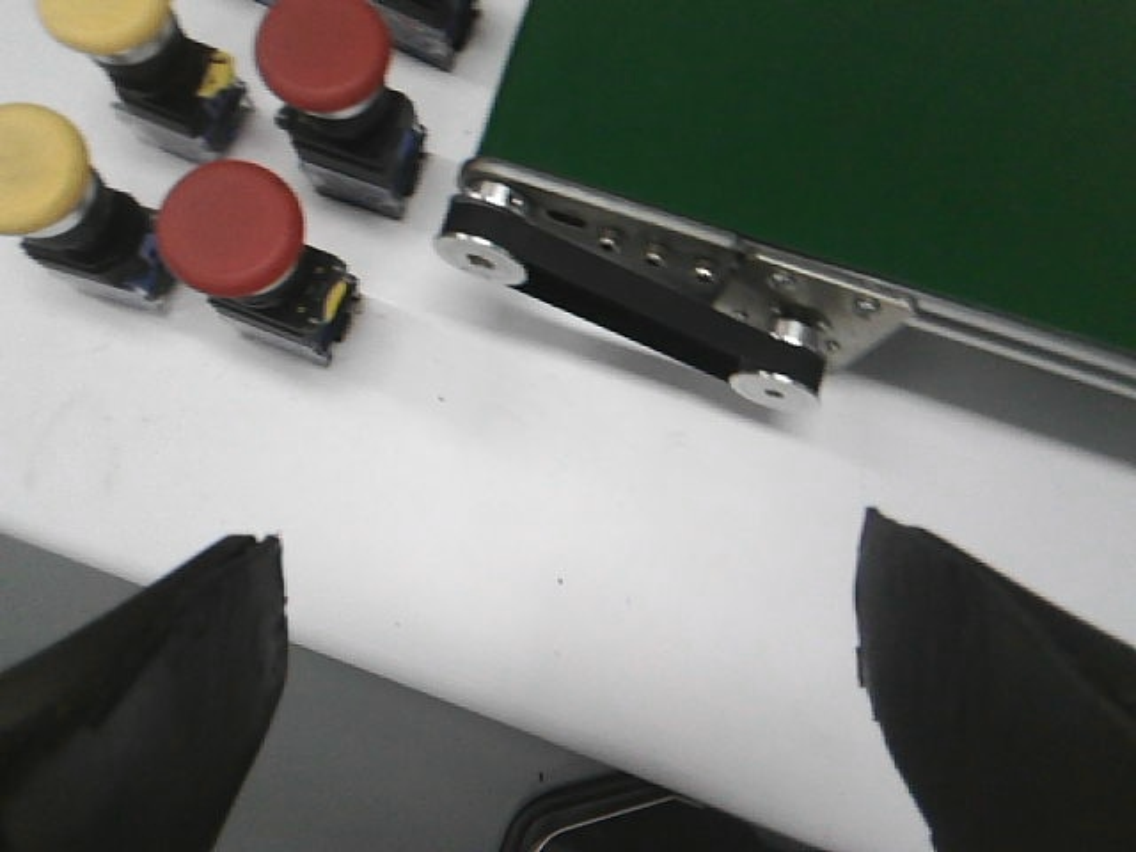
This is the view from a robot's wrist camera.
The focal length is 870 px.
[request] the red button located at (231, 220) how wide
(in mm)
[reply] I'd put it at 38 millimetres.
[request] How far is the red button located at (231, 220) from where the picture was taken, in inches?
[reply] About 9.2 inches from the camera.
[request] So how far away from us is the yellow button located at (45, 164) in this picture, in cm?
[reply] Around 23.3 centimetres.
